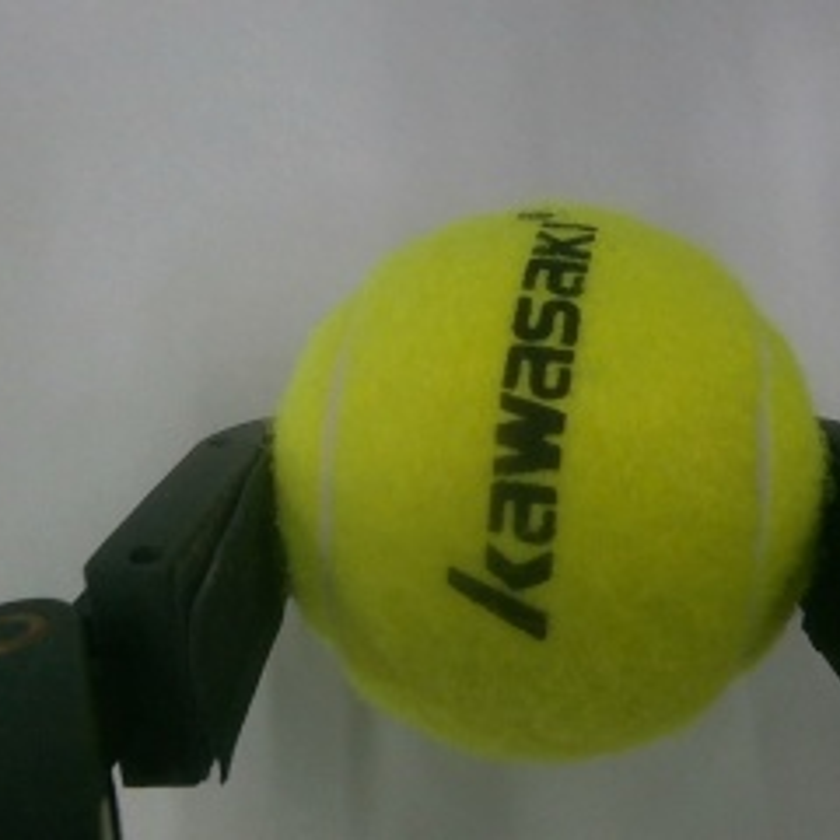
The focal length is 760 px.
**Question:** How far off is the tennis ball from whoever took this picture? [cm]
**Answer:** 5.8cm

**Question:** Tell me the width of the tennis ball in the real world. [cm]
**Answer:** 5.1cm

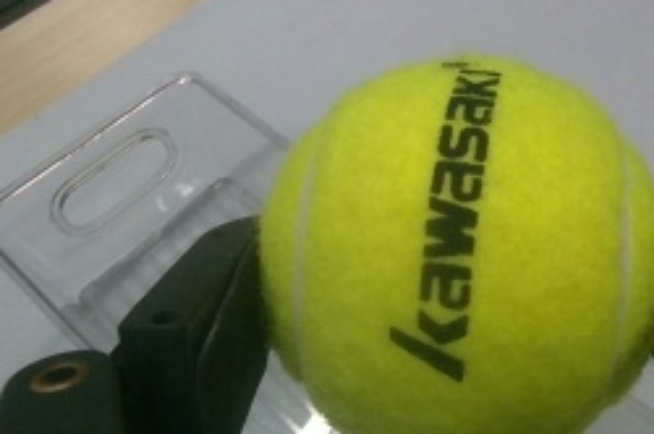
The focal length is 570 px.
**Question:** How far off is the tennis ball seen at (464, 236) from whoever took this picture? [cm]
**Answer:** 5.8cm

